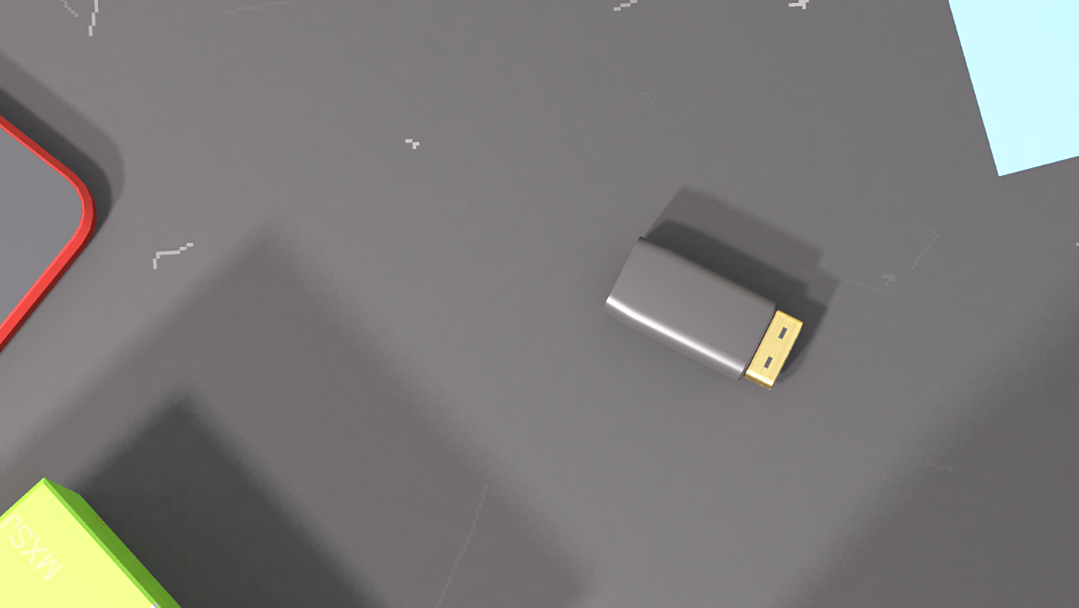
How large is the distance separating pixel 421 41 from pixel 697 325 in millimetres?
82

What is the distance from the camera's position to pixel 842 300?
0.590m

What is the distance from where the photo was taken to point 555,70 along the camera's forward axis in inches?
23.50

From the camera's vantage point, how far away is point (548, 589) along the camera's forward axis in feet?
1.910

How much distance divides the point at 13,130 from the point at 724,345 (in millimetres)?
149

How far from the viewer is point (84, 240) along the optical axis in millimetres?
586

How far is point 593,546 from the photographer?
583 millimetres

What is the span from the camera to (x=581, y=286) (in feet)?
1.938

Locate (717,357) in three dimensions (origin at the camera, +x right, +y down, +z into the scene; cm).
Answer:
(3.5, 1.1, 57.8)

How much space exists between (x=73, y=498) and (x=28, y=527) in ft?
0.081

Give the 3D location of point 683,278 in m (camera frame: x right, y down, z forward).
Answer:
(0.029, -0.005, 0.580)

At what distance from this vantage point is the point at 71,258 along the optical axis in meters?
0.586

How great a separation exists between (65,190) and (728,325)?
0.135 m

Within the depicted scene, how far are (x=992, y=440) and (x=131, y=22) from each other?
0.194m

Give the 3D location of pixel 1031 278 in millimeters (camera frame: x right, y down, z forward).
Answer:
(100, -5, 591)

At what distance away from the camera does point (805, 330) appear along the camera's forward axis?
0.590m

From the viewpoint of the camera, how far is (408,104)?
0.596 metres

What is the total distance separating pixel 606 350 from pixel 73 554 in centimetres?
11.7
